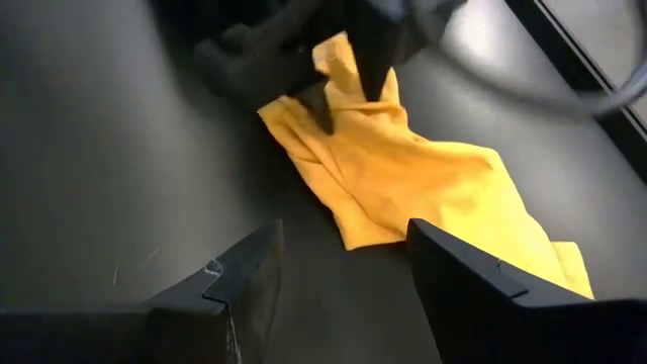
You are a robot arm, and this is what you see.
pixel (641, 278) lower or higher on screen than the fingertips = lower
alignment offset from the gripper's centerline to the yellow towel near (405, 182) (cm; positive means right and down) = (+6, +4)
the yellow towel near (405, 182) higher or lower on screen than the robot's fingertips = higher
